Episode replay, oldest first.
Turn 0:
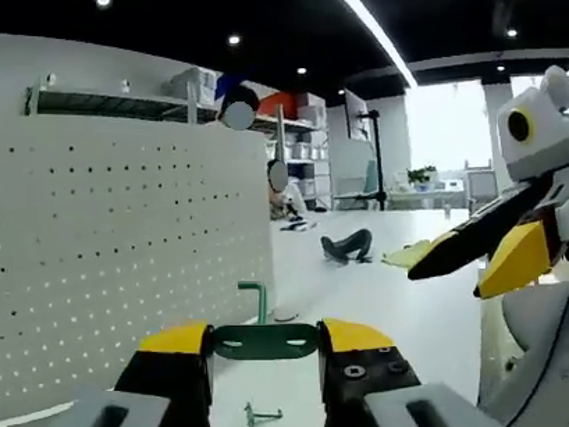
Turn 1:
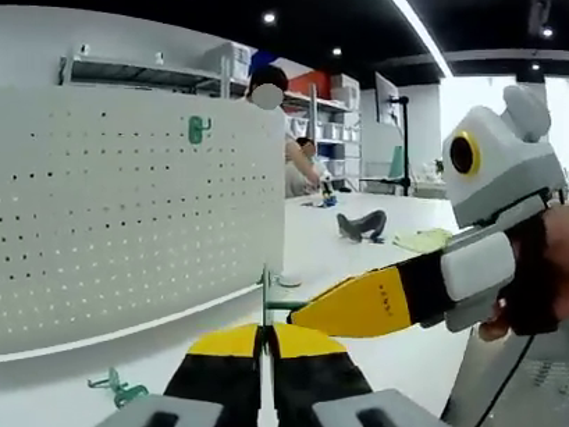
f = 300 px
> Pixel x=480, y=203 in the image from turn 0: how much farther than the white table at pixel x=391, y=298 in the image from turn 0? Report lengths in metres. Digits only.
2.44
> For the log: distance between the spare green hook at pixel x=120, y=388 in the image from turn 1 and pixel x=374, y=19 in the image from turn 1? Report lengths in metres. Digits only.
4.43
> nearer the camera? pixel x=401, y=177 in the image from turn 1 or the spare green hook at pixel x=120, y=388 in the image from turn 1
spare green hook at pixel x=120, y=388 in the image from turn 1
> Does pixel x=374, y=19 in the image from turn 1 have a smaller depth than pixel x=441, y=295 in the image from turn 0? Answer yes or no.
no
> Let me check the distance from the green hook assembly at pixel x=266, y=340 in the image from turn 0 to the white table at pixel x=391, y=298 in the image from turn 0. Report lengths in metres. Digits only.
0.58
